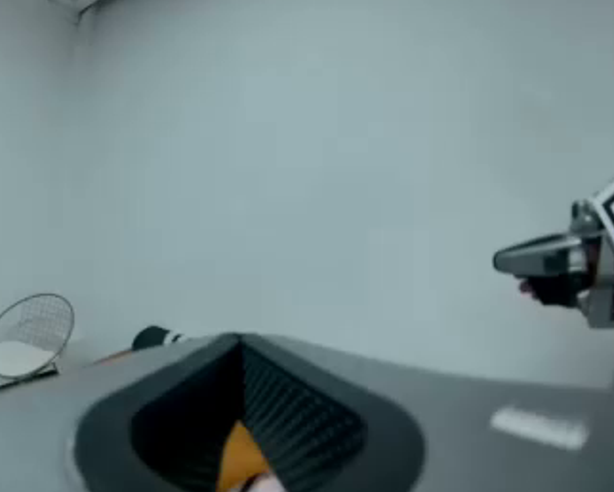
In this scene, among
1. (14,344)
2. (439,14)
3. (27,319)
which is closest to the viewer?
(439,14)

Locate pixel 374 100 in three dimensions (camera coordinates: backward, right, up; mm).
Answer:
(-951, 259, 501)

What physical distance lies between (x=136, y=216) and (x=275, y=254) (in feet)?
2.415

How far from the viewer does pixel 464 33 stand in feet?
2.762

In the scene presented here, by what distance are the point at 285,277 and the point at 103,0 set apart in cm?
213.8

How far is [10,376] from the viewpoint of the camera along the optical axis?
2.621 feet

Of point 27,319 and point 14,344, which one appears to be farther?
point 27,319

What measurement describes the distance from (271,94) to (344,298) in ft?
2.680

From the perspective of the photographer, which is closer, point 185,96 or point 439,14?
point 439,14

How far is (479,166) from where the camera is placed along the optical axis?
901mm

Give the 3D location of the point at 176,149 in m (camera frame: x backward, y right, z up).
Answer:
(-1.140, -0.577, 0.431)

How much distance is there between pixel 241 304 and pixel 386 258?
57.2cm

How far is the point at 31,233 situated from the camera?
1169mm

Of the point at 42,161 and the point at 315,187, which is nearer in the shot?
the point at 315,187

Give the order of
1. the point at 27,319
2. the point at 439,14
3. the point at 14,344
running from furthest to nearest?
1. the point at 27,319
2. the point at 14,344
3. the point at 439,14

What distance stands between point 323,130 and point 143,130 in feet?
2.907

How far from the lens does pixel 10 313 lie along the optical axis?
3.447 ft

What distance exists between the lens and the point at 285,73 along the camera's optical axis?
100.4 centimetres

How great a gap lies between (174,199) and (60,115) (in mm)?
1093

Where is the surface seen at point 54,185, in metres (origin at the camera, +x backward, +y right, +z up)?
(-1.272, -1.517, 0.323)

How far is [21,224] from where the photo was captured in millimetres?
1103

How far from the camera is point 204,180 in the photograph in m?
1.123

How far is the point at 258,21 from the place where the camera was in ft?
3.265
